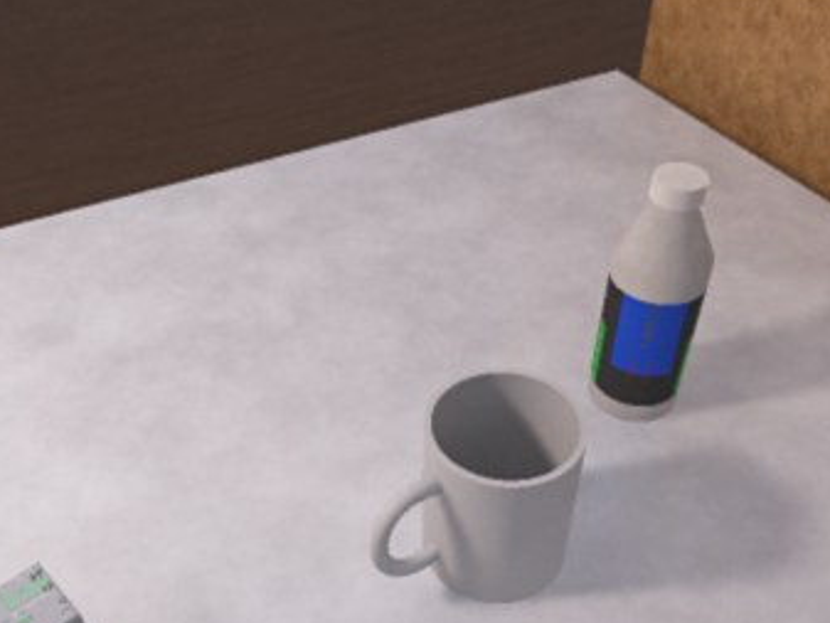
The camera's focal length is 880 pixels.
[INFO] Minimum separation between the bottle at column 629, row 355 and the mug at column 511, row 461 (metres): 0.09
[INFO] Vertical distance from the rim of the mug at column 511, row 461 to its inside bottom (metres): 0.10
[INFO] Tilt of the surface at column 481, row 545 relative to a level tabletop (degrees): 90
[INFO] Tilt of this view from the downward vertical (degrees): 51
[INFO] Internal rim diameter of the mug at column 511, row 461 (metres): 0.07
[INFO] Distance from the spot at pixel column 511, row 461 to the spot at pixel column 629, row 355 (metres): 0.10
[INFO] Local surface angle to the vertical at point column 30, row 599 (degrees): 90
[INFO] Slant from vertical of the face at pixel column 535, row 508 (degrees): 0
